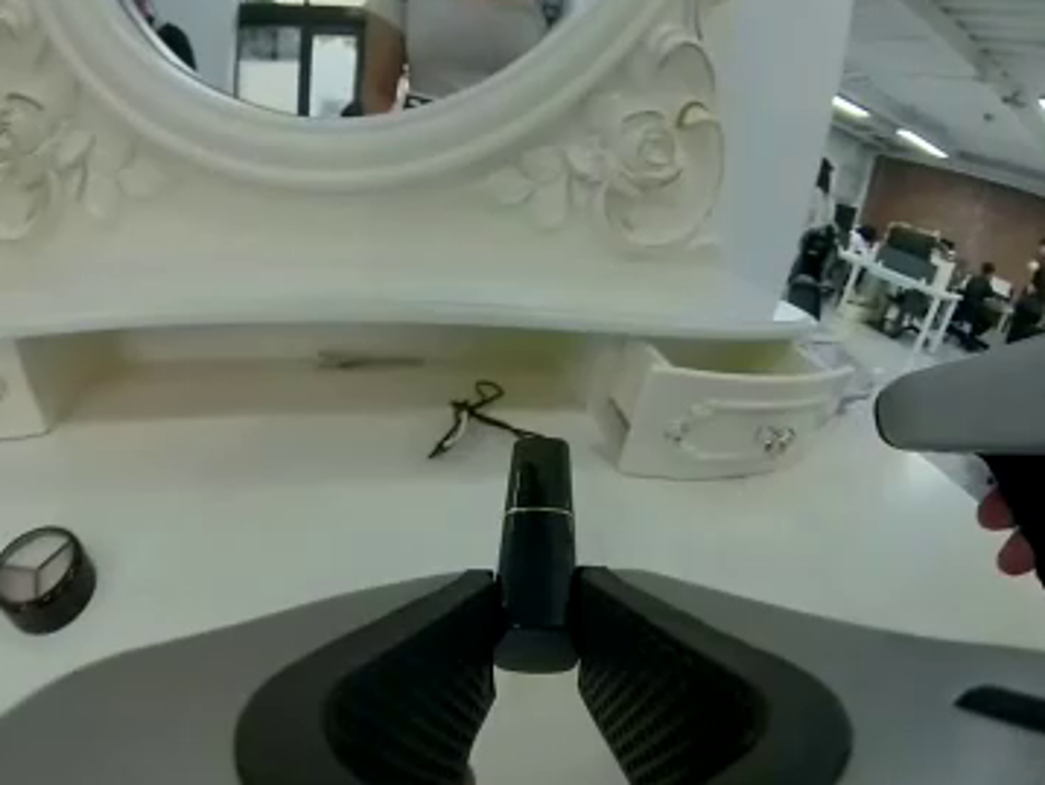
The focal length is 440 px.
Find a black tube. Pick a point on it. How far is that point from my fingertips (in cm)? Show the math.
Where the fingertips would meet: pixel (569, 551), depth ≈ 11.0 cm
Black tube: pixel (535, 538), depth ≈ 11.3 cm
Ahead = object depth - fingertip depth = 11.3 - 11.0 = 0.3 cm
Right of the fingertips ≈ -0.9 cm
Down from the fingertips ≈ -0.2 cm
Straight-line distance = √(ahead² + right² + down²) = √(0.3² + (-0.9)² + (-0.2)²) = 1.0 cm
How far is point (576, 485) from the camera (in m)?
0.26
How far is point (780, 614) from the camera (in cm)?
7.2
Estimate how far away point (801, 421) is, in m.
0.27
